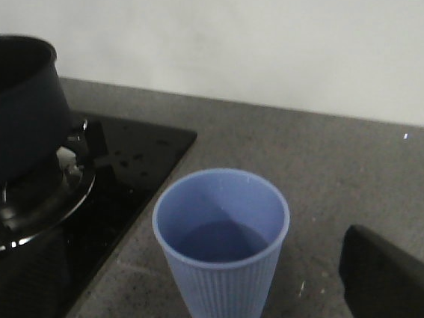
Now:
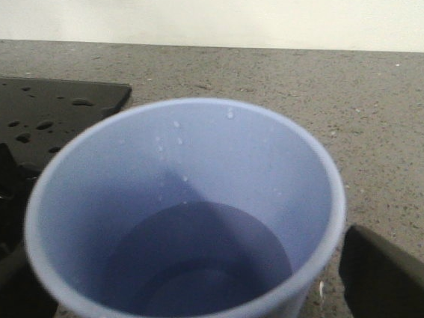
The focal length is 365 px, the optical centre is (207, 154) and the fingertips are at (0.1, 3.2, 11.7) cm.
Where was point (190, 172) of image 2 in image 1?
[225, 205]
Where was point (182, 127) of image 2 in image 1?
[222, 186]
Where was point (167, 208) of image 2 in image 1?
[212, 221]
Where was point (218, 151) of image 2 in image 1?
[240, 198]
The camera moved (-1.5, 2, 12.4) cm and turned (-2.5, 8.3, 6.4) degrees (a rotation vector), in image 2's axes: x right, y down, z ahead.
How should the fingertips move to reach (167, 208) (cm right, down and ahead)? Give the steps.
In image 1: (212, 221)
Lens distortion: small
Corrected for the turn = (212, 221) rotated by (2.5, -8.3, -6.4) degrees = (166, 207)
Shift in x = 166 - 167 = -1 px, too small to triangulate
Estimated depth ≈ 14.8 cm
Right of the camera = (x - centre x) × depth / focal length = (167 - 207) × 14.8 / 365 = -1.6 cm
Down from the camera = (y - centre y) × depth / focal length = (208 - 154) × 14.8 / 365 = 2.2 cm
From the fingertips = (right, down, depth) - fingertips = (-1.6, 2.2, 14.8) - (0.1, 3.2, 11.7) = (-1.7, -1.0, 3.1) cm
Between the fingers? no
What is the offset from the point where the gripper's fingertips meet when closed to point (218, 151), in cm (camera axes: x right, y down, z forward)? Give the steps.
In image 1: (240, 198)
Lens distortion: small
Corrected for the turn = (240, 198) rotated by (2.5, -8.3, -6.4) degrees = (191, 181)
Shift in y = 181 - 151 = 30 px
Pixels from centre = 181 - 154 = 27 px
Depth = (focal length × move down - pixels from centre × move ahead) / shift = (365 × 2 - 27 × 12.4) / 30 = (730 - 334.8) / 30 = 395.2 / 30 = 13.2 cm
Right of the camera = (x - centre x) × depth / focal length = (218 - 207) × 13.2 / 365 = 0.4 cm
Down from the camera = (y - centre y) × depth / focal length = (151 - 154) × 13.2 / 365 = -0.1 cm
From the fingertips = (right, down, depth) - fingertips = (0.4, -0.1, 13.2) - (0.1, 3.2, 11.7) = (0.3, -3.3, 1.5) cm
Between the fingers? no
